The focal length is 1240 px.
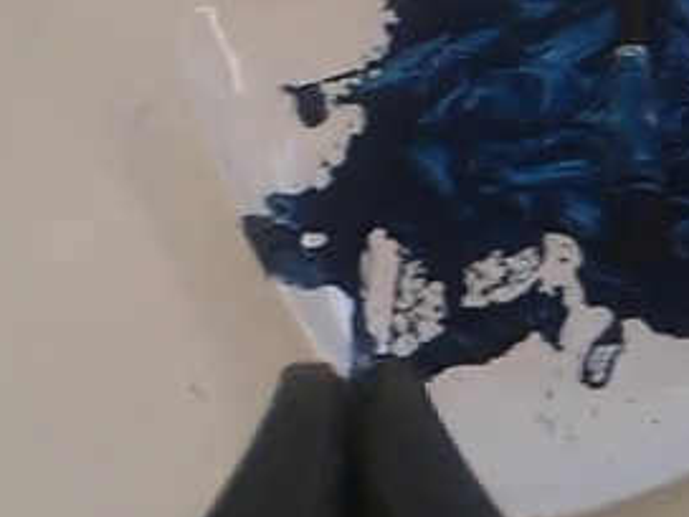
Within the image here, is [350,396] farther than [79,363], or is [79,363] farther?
[79,363]

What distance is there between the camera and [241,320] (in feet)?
1.31

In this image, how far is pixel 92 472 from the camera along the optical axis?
38.3 centimetres

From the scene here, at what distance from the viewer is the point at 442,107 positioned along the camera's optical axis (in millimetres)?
425

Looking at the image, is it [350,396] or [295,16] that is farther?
[295,16]

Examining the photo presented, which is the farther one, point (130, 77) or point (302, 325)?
point (130, 77)

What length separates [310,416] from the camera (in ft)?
0.34

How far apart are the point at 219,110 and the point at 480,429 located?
149 millimetres

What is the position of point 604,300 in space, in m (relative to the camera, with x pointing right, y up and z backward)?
(0.077, -0.012, -0.375)

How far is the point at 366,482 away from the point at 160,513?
287mm

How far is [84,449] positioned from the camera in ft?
1.27

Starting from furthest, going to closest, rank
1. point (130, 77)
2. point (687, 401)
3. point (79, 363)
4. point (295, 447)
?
1. point (130, 77)
2. point (79, 363)
3. point (687, 401)
4. point (295, 447)

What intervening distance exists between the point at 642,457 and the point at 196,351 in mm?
139

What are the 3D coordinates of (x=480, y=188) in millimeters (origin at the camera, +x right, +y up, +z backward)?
(44, 23, -405)

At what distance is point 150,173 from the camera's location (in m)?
0.44

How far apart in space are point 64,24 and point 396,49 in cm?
14.1

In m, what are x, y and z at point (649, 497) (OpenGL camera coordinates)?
(0.082, -0.063, -0.346)

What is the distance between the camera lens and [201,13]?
0.46 meters

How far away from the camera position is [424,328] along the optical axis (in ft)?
1.25

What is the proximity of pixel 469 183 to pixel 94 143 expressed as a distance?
0.14 m

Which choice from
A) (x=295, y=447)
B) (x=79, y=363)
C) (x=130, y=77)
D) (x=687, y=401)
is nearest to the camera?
(x=295, y=447)

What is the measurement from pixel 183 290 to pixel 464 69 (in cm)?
12.3

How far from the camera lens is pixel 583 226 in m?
0.39
